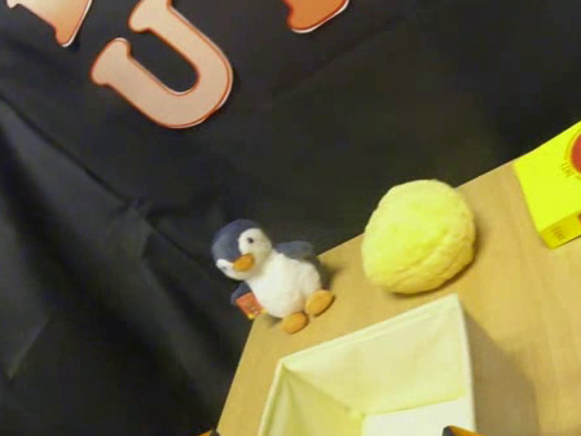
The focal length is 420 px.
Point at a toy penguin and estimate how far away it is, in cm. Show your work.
Position in the image: (276, 272)
Opposite edges: (213, 239), (328, 305)
Size in the image = sqrt((328 - 213)^2 + (305 - 239)^2) = 133 px
True size ≈ 23.2 cm
Depth = focal length * true size / size in the image = 420 * 23.2 / 133 = 73.3 cm
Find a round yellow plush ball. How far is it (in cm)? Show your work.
Position in the image: (419, 230)
Opposite edges: (364, 236), (474, 236)
Size in the image = 474 - 364 = 110 px
True size ≈ 14.5 cm
Depth = focal length * true size / size in the image = 420 * 14.5 / 110 = 55.4 cm
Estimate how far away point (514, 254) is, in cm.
52.4
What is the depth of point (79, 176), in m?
1.00
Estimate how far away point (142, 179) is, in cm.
100.7
